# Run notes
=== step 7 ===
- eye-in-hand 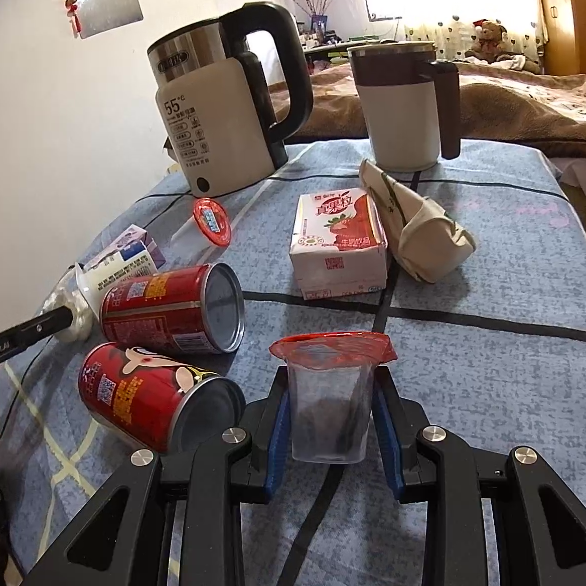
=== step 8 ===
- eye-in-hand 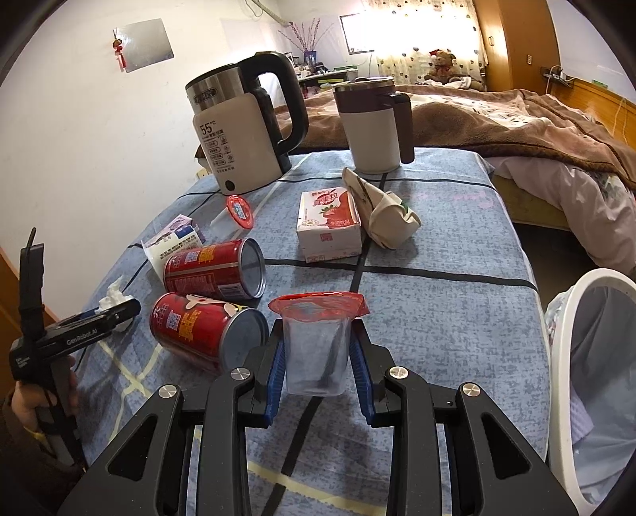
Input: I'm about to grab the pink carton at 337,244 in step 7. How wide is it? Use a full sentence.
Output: Side to side, the width of the pink carton at 337,244 in step 7 is about 2.1 in.
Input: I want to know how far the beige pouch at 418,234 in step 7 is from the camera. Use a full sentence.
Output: The camera depth at the beige pouch at 418,234 in step 7 is 6.1 in.
